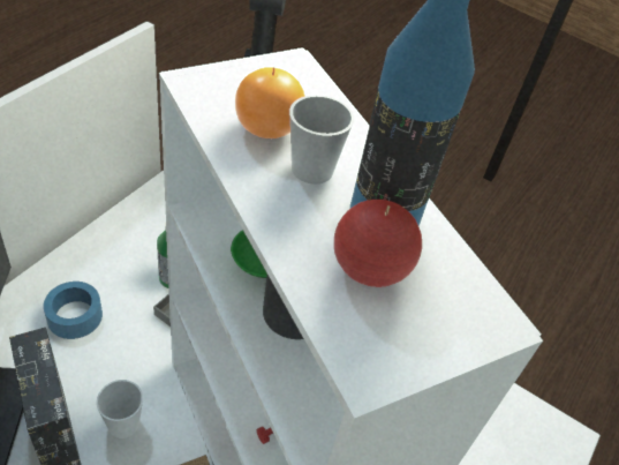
the box at (45, 404) observed depth: 1.0 m
viewer distance to the cup at (120, 406): 1.2 m
point-to-point distance point (484, 252)–the box at (45, 404): 2.0 m
point (484, 252) range from camera: 2.7 m
real distance point (123, 429) to point (498, 150): 2.1 m
depth of point (360, 252): 0.6 m
